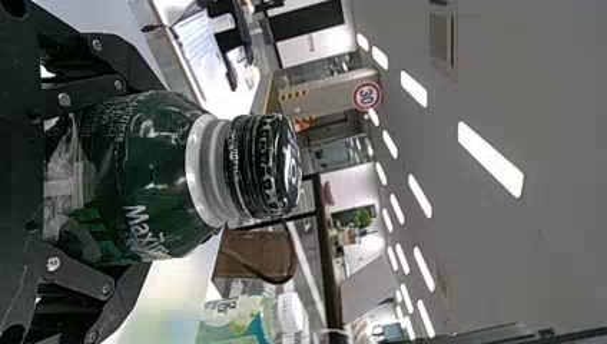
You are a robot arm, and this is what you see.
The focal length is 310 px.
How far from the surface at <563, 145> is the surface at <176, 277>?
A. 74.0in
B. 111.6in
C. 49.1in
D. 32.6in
B
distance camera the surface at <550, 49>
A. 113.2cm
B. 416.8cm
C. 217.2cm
C
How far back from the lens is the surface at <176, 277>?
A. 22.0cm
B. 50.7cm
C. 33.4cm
C
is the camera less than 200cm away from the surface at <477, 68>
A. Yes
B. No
B
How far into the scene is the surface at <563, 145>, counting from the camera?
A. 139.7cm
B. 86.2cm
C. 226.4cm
C
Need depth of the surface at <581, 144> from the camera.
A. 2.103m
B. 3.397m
A
